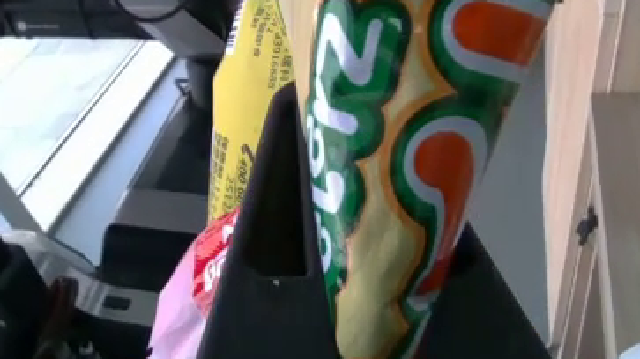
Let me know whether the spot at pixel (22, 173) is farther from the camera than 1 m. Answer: yes
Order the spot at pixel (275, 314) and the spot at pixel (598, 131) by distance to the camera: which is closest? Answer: spot at pixel (275, 314)
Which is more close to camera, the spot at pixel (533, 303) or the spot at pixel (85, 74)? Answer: spot at pixel (533, 303)
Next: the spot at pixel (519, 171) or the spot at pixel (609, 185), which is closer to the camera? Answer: spot at pixel (609, 185)
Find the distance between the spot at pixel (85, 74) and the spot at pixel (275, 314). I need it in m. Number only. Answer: 2.6
